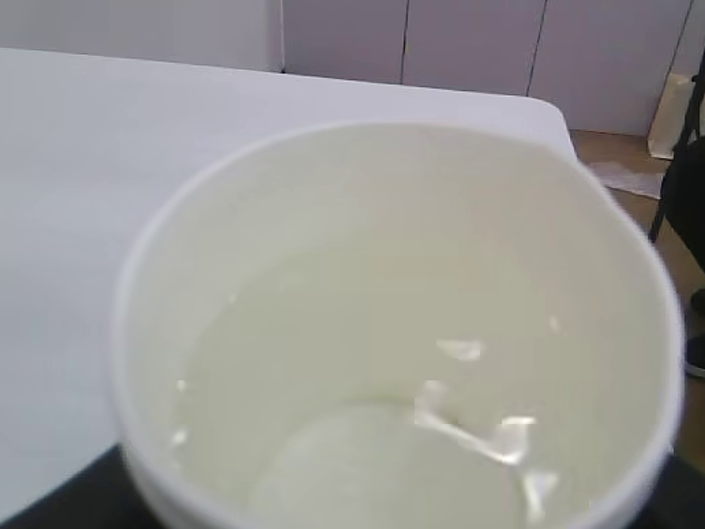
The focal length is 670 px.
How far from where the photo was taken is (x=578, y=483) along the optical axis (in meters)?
0.095

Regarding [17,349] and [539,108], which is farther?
[539,108]

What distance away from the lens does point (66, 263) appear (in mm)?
339

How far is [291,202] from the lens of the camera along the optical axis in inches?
4.48

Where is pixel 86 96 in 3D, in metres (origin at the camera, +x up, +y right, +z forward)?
(0.123, -0.194, 0.497)

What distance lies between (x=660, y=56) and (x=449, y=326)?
166.5cm

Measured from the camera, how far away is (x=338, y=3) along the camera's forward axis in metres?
1.576

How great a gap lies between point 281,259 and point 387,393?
1.53 inches

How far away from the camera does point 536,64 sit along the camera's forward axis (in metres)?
1.603

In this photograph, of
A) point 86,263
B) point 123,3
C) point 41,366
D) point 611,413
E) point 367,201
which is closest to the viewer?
point 611,413

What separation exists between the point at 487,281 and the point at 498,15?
1.564 m

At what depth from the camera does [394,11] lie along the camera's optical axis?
5.151ft

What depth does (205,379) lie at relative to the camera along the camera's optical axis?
10.9 centimetres

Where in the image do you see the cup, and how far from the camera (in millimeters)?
(344,232), 121 millimeters

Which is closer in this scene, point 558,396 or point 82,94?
point 558,396

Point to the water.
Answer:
(383, 476)

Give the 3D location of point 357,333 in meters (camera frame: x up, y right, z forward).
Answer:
(-0.014, 0.001, 0.132)

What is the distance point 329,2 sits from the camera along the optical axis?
1577 mm

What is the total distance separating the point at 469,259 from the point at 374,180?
0.077ft
